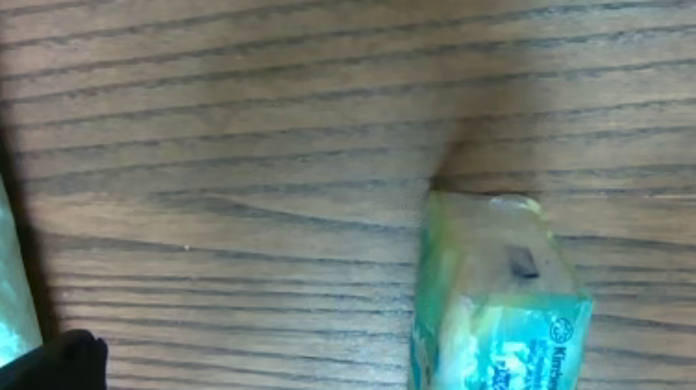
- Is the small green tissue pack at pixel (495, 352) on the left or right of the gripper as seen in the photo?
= right
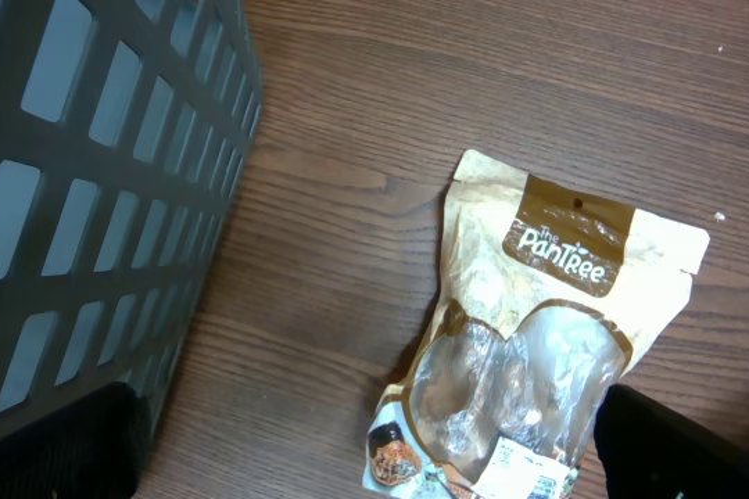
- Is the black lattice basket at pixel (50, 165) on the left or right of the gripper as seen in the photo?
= left
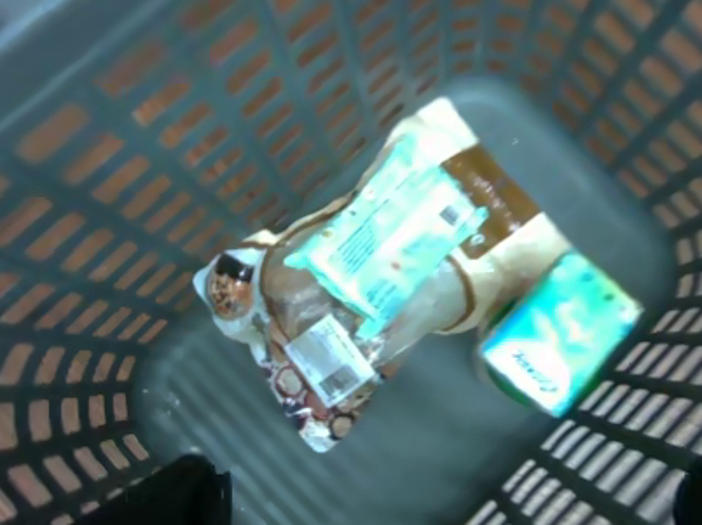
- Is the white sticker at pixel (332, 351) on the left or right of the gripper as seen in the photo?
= left
